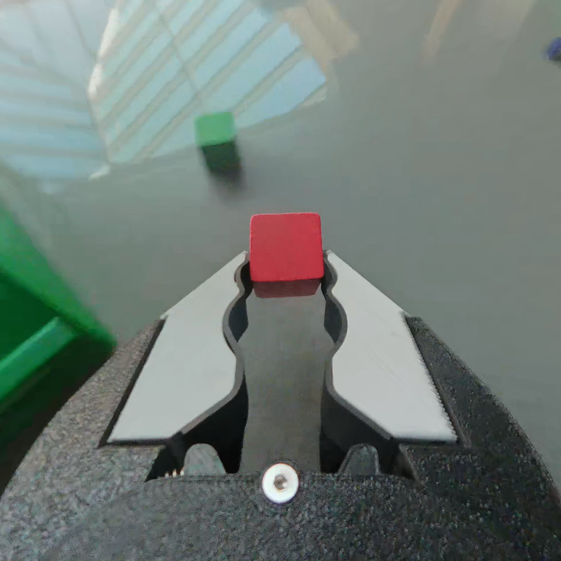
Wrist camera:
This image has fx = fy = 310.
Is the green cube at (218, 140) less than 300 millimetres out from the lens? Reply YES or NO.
YES

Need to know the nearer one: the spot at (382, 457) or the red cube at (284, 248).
the spot at (382, 457)

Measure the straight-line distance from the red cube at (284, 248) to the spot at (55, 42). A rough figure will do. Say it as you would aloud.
two hundred ninety-three millimetres

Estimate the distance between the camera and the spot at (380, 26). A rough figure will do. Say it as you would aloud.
two hundred sixty-five millimetres

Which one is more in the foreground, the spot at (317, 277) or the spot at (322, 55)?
the spot at (317, 277)

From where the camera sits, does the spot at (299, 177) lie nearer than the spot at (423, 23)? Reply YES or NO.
YES

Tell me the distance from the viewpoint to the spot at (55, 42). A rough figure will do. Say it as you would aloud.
two hundred sixty-three millimetres

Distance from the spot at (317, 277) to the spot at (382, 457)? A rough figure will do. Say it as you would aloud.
seventy-one millimetres

